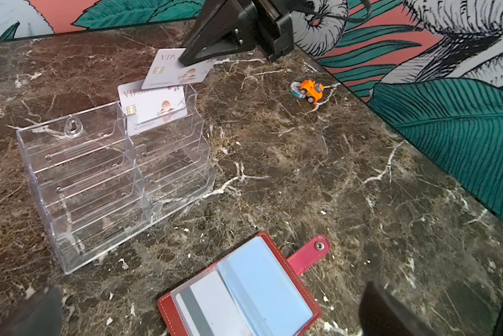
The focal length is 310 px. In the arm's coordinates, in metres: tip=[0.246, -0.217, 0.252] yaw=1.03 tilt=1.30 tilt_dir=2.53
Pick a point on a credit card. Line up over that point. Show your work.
Credit card: pixel (173, 74)
Spot straight below the gripper: below the image
Error right in the image ~ -0.015 m
Error up in the image ~ 0.238 m
Image right, in the arm's axes = (cos(yaw), sin(yaw)) = (cos(1.03), sin(1.03)) = (0.515, 0.857)
Image up, in the arm's axes = (-sin(yaw), cos(yaw)) = (-0.857, 0.515)
Move = error right * image right + error up * image up = -0.015 * (0.515, 0.857) + 0.238 * (-0.857, 0.515) = (-0.212, 0.110) m
Goal = tip + move = (0.246, -0.217) + (-0.212, 0.110) = (0.034, -0.107) m
Length of the move = sqrt((-0.212)**2 + 0.110**2) = 0.239 m
Already lined up (within 0.02 m)? 0.239 >= 0.02, so no
